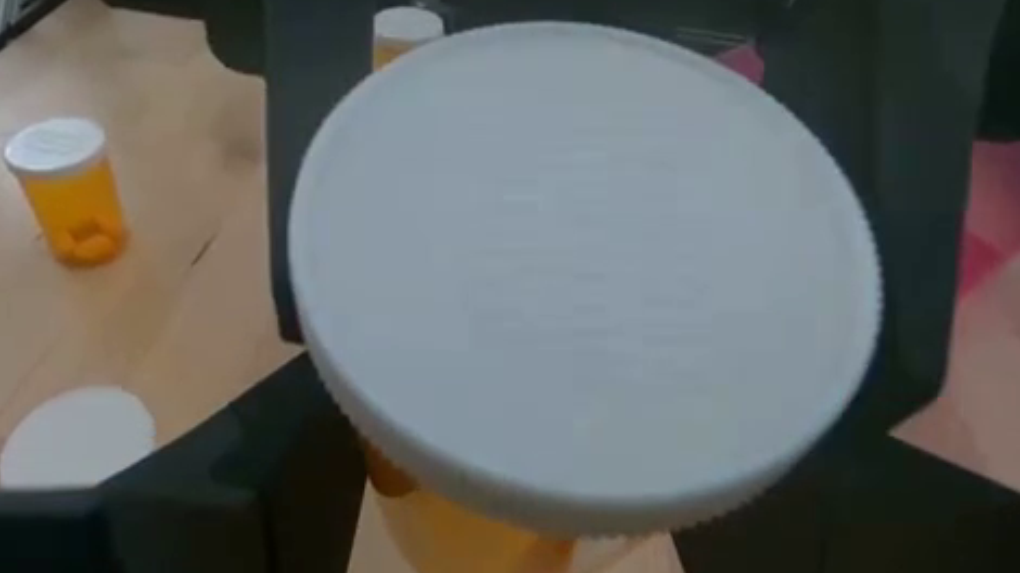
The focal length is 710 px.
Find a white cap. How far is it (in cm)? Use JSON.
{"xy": [587, 252], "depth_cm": 5.6}
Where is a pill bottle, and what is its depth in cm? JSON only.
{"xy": [55, 153], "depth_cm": 32.2}
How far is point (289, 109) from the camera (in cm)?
8.9
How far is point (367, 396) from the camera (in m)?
0.050
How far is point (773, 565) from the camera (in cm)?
6.8
